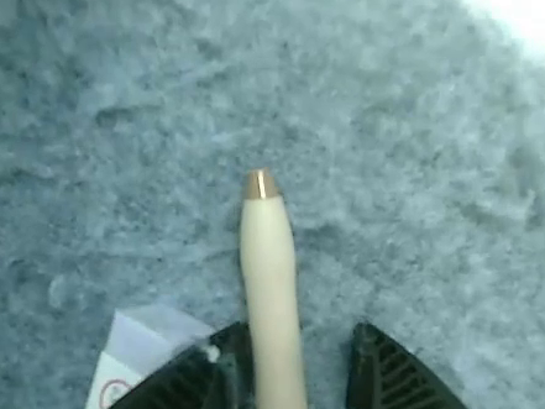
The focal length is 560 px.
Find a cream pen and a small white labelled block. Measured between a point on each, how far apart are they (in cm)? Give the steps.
Cream pen: at (272, 274), depth ≈ 10.5 cm
Small white labelled block: at (132, 366), depth ≈ 11.7 cm
Offset in the image plane ≈ 3.6 cm
Depth offset = 11.7 - 10.5 = 1.2 cm
Total distance = √(offset in the image plane² + depth offset²) = √(3.6² + 1.2²) = 3.8 cm
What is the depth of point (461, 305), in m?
0.117
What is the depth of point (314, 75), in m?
0.107
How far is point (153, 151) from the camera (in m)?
0.111
